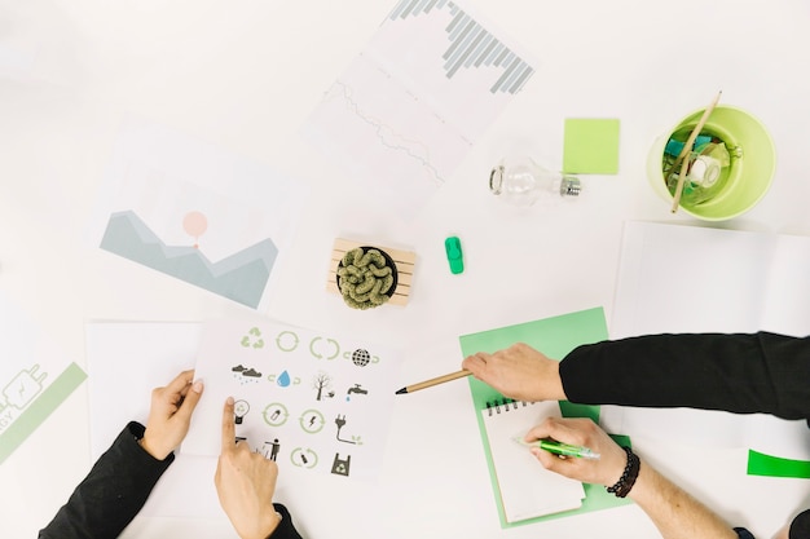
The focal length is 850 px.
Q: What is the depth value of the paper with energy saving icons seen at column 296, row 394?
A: 1154 mm
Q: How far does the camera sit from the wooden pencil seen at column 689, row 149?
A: 1052 mm
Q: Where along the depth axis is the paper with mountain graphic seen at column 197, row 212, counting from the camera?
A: 1151 mm
